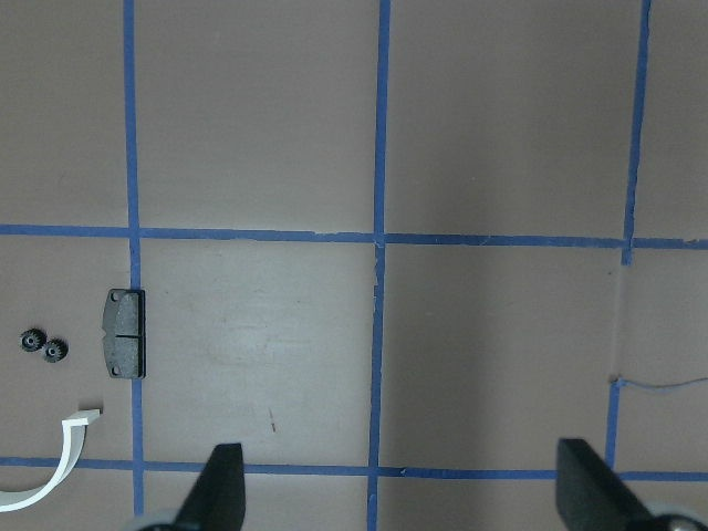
Query: Point x=375, y=231 is less than 50 inches from camera, true? Write 1 for yes and 0 for no.
Result: 1
Query: If I'm looking through this camera, how far away is point x=330, y=332, in inches?
Result: Somewhere near 20.2 inches.
Query: Distance between point x=639, y=377 and point x=469, y=43 please
(Unit: inches)
Result: It comes to 14.6 inches.
